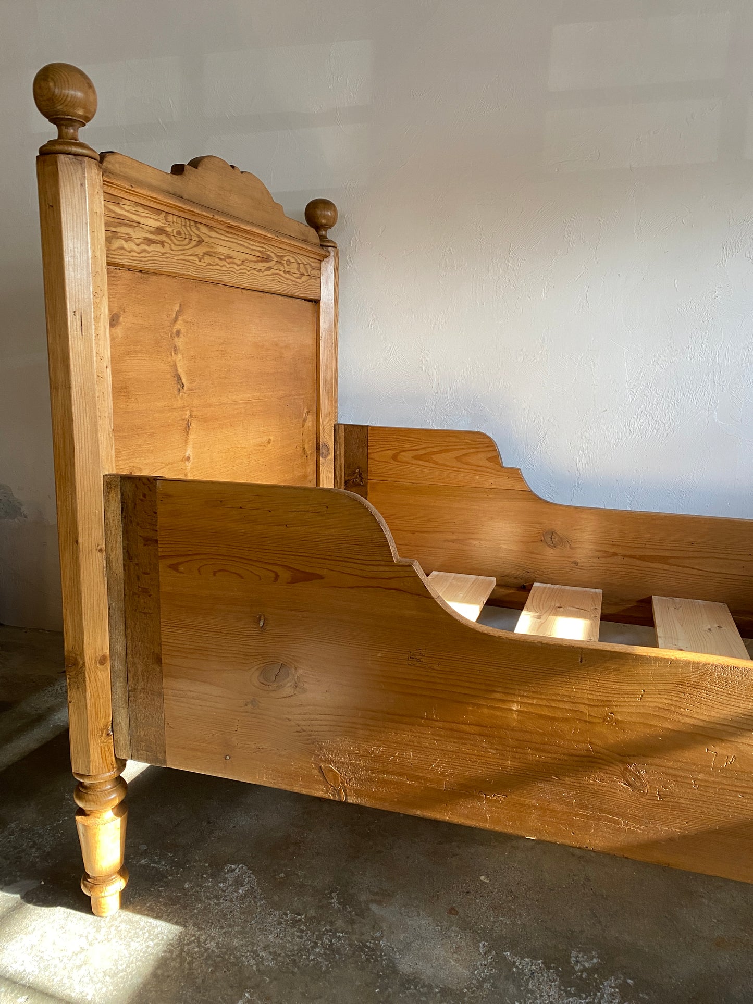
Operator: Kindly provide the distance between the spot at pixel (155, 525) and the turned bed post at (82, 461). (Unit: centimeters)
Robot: Approximately 14.3 cm
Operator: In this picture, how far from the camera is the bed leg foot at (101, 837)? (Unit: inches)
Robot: Approximately 67.9 in
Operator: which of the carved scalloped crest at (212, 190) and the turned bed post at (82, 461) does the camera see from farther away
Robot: The carved scalloped crest
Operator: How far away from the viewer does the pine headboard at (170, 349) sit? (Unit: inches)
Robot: Approximately 70.0 in
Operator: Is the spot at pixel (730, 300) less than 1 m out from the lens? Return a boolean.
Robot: False
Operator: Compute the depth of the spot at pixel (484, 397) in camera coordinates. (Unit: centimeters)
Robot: Approximately 237.6 cm
